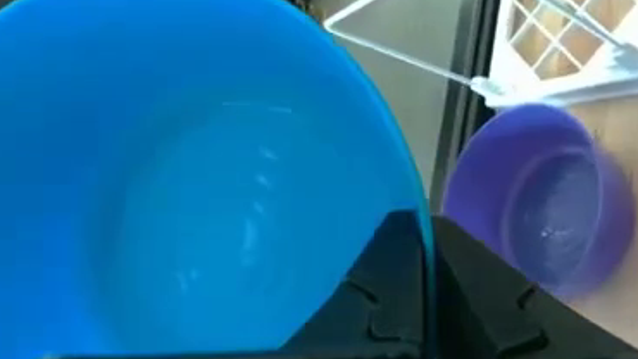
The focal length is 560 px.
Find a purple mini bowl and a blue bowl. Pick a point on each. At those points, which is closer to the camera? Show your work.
Purple mini bowl: pixel (540, 199), depth ≈ 35.4 cm
Blue bowl: pixel (150, 171), depth ≈ 14.8 cm
Comparison: 14.8 < 35.4
Closer to the camera: blue bowl
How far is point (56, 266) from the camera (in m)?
0.144
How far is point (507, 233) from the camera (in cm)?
36.6
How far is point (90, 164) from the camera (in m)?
0.143
